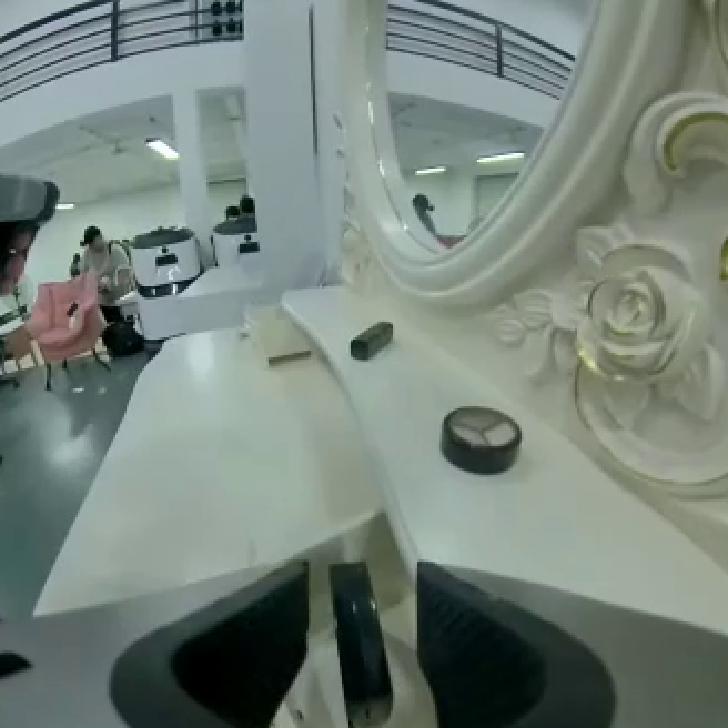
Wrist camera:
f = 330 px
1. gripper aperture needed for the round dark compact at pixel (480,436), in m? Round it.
0.05 m
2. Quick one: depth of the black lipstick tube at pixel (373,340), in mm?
341 mm
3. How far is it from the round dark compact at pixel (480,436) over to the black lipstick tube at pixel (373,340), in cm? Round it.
18 cm
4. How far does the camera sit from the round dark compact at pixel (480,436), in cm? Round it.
19 cm
